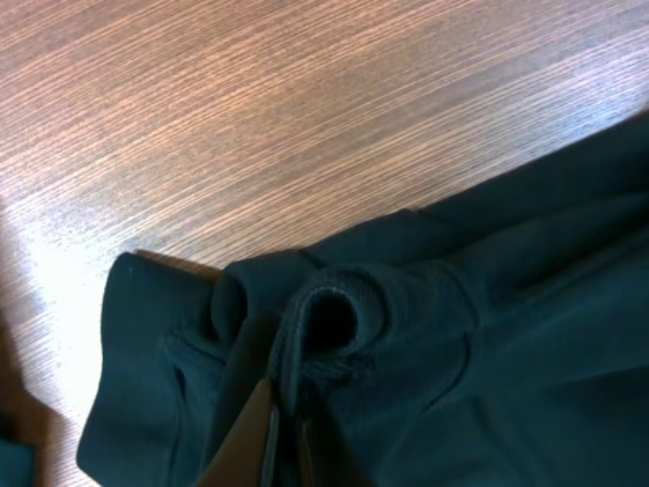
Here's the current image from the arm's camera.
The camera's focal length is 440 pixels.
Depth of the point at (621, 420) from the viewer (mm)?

275 mm

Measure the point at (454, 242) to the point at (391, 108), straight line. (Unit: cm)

9.0 cm

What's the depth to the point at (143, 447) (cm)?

23.8 cm

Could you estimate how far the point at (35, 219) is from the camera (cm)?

25.6 cm

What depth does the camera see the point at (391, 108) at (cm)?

27.3 cm

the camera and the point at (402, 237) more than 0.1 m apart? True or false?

true

